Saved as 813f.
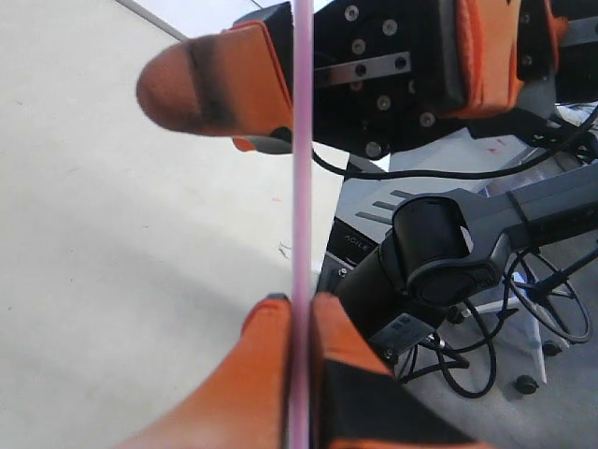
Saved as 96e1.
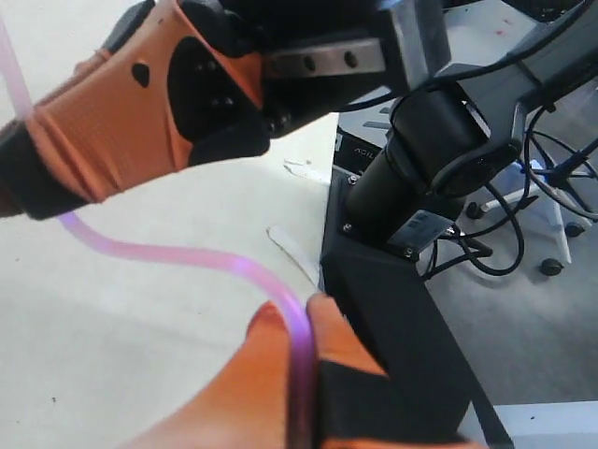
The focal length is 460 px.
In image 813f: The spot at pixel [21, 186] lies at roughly 17.0 in from the camera.
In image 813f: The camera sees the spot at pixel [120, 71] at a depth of 24.7 in.
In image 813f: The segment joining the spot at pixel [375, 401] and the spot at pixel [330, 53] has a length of 6.5 in.
